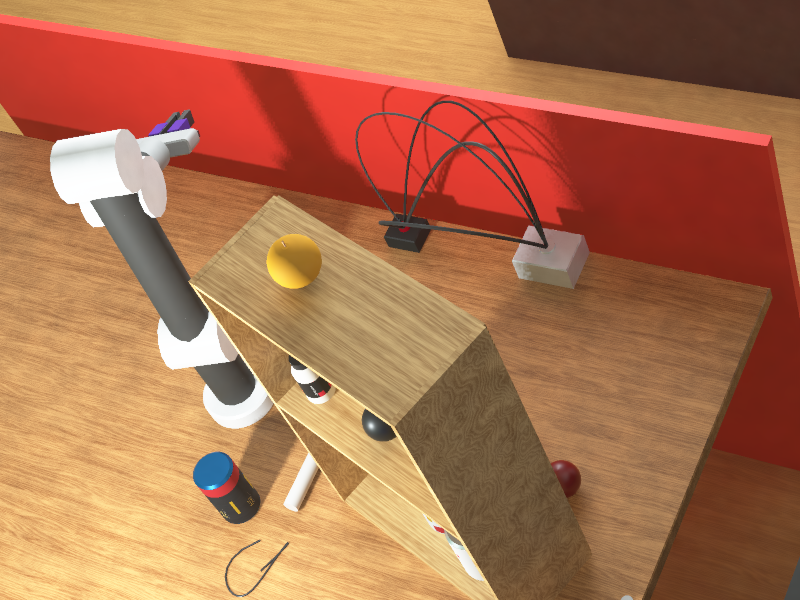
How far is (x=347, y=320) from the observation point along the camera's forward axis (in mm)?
1902

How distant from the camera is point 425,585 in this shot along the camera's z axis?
7.698ft

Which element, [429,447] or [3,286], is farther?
[3,286]

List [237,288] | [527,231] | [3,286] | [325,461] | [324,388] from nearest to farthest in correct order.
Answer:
[237,288]
[324,388]
[325,461]
[527,231]
[3,286]

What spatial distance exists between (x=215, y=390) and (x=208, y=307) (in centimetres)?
53.8

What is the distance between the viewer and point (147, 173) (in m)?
2.300

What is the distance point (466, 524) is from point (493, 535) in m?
0.075

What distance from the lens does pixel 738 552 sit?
3.003 m

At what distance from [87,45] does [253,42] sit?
137.5 centimetres

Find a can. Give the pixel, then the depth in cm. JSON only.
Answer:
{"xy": [226, 487], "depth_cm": 242.2}

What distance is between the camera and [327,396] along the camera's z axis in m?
2.206

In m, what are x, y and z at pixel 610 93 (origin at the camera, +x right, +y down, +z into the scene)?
(0.494, -0.485, 3.755)

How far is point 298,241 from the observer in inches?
75.53

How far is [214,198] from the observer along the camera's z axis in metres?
2.932

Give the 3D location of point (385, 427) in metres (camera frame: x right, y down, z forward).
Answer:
(-0.019, 0.168, 2.103)

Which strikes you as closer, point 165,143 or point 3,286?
point 165,143

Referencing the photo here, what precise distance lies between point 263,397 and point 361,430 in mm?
459

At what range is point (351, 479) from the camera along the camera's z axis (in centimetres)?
244.9
